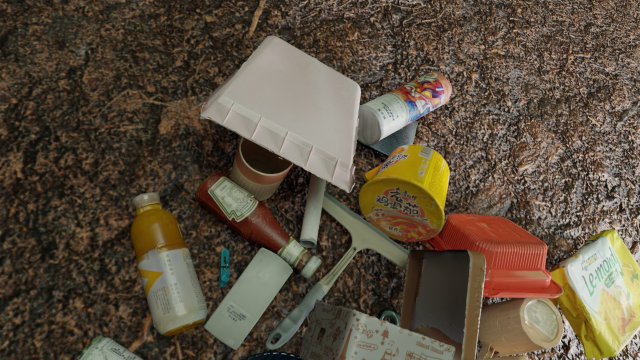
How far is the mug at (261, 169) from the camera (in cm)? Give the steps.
Opposite edges: (235, 152), (284, 177)
Actual size ≈ 8.4 cm
Apparent size = √((284 − 235)² + (177 − 152)²) = 55 px
Focal length ≈ 460 px
Depth = focal length × actual size / apparent size = 460 × 8.4 / 55 = 70.3 cm
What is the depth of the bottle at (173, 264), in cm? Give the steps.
Opposite edges: (145, 193), (184, 331)
Actual size ≈ 19.1 cm
Apparent size = √((184 − 145)² + (331 − 193)²) = 143 px
Depth = focal length × actual size / apparent size = 460 × 19.1 / 143 = 61.4 cm
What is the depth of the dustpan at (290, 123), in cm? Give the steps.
Opposite edges: (202, 106), (353, 183)
Actual size ≈ 26.1 cm
Apparent size = √((353 − 202)² + (183 − 106)²) = 169 px
Depth = focal length × actual size / apparent size = 460 × 26.1 / 169 = 71.0 cm
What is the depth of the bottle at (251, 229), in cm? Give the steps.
Opposite edges: (203, 181), (315, 270)
Actual size ≈ 20.8 cm
Apparent size = √((315 − 203)² + (270 − 181)²) = 143 px
Depth = focal length × actual size / apparent size = 460 × 20.8 / 143 = 66.9 cm
